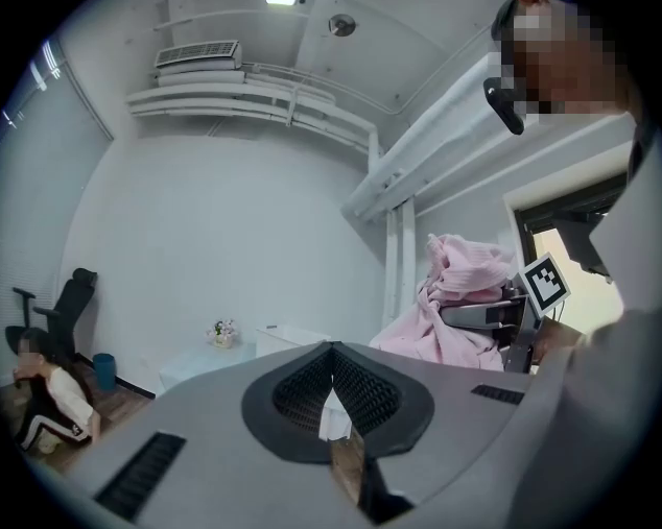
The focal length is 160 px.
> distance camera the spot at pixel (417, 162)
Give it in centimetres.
Approximately 87.0 cm.
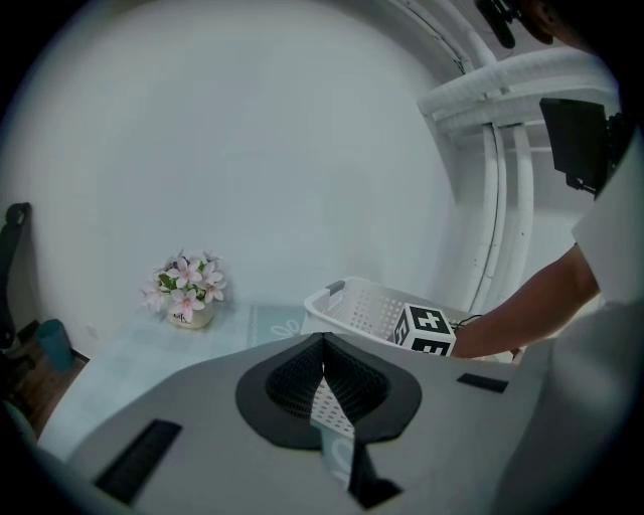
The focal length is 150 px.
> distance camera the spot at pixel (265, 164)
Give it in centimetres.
Approximately 44.8 cm.
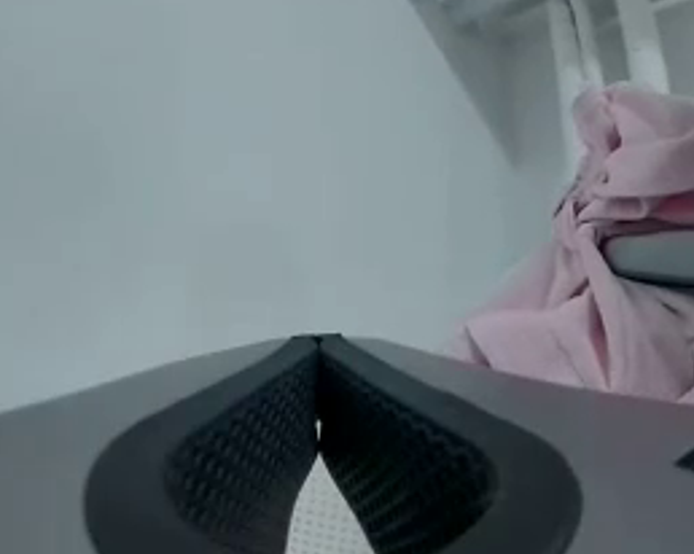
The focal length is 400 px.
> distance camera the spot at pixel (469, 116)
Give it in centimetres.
Approximately 111.8 cm.
